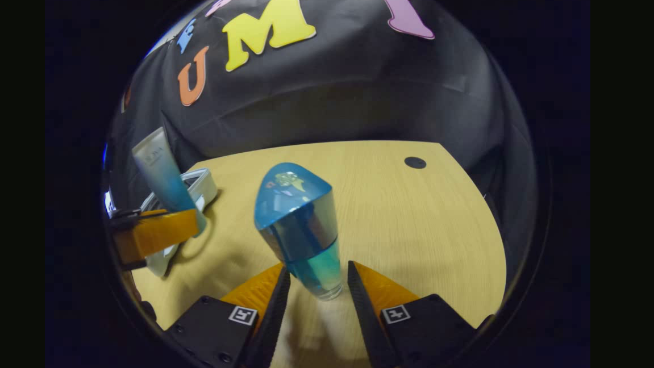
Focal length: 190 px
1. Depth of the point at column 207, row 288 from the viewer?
18.4 cm
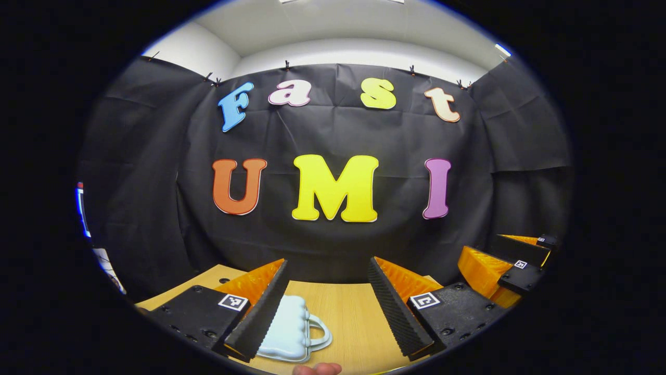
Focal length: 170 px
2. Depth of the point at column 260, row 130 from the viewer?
66.6 cm
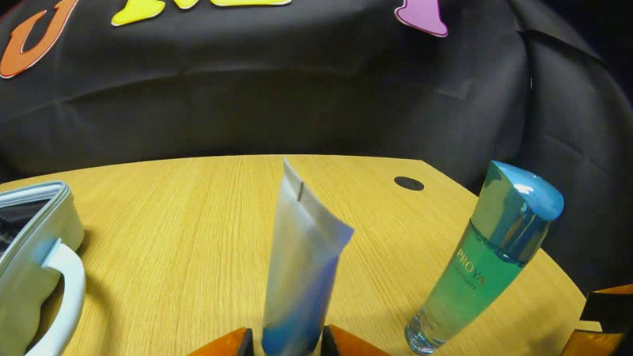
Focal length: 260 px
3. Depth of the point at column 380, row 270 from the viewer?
19.9 cm
